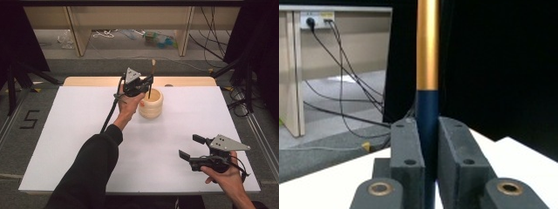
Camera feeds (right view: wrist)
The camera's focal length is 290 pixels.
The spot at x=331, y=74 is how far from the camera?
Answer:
1580 mm.
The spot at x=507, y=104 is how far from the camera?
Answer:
955 mm.
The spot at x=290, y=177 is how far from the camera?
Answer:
1299 mm.
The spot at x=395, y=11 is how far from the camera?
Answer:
1261 mm.
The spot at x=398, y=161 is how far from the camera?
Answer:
78 mm.
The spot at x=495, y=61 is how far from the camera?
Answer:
974 mm.
